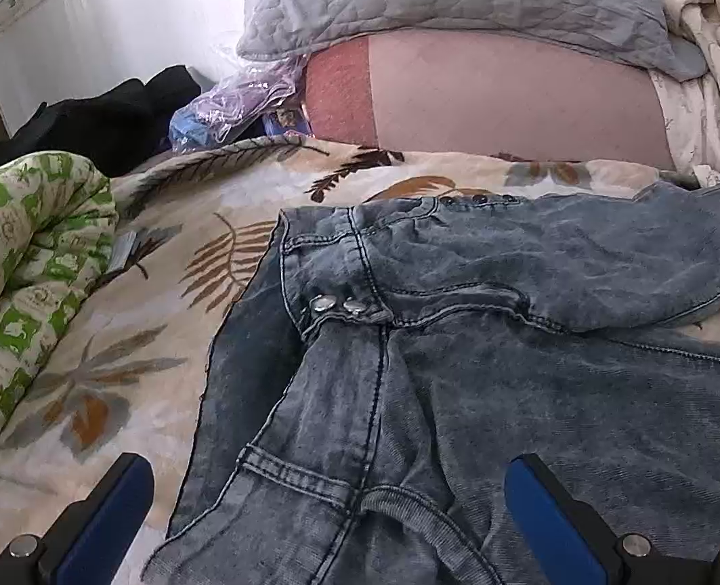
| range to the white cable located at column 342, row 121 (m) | white cable not visible |
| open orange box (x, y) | not in this picture |
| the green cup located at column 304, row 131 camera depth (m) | no green cup in this image |
